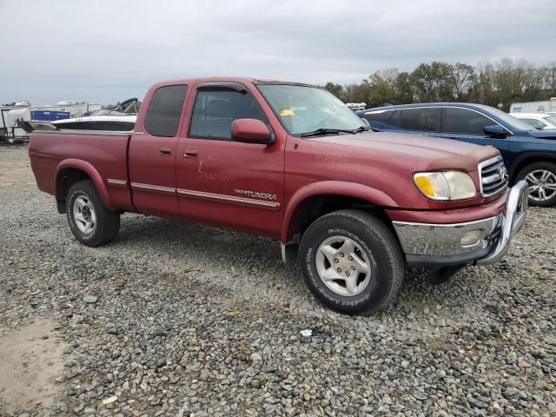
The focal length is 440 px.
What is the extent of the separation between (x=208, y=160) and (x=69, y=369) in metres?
2.04

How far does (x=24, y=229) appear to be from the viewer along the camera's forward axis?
6.44 m

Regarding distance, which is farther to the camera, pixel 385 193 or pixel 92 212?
pixel 92 212

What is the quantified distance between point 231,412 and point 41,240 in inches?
176

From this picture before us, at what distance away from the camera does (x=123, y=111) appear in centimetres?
1021

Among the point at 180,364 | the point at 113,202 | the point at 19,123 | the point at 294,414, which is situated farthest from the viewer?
the point at 19,123

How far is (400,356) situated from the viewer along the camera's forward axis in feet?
9.71

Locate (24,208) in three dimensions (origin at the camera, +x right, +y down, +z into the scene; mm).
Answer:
(-4708, -8, 8180)

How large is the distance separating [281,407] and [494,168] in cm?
251

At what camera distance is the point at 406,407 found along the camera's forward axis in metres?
2.47

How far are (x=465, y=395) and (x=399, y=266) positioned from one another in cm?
97

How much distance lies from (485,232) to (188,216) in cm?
268

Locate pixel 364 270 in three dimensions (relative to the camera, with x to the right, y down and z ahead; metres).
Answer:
(0.66, 0.48, 3.37)

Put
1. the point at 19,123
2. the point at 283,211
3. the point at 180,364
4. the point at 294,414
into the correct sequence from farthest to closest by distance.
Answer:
1. the point at 19,123
2. the point at 283,211
3. the point at 180,364
4. the point at 294,414

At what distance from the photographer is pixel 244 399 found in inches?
101

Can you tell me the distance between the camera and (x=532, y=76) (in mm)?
52562

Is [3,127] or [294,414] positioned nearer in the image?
[294,414]

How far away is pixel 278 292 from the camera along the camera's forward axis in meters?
4.03

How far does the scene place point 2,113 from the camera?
2805 centimetres

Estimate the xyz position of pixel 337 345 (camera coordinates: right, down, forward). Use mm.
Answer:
(419, 964, 3100)

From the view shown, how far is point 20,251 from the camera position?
5355mm

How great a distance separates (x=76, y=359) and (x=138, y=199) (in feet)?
6.96

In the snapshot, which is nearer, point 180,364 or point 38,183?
point 180,364
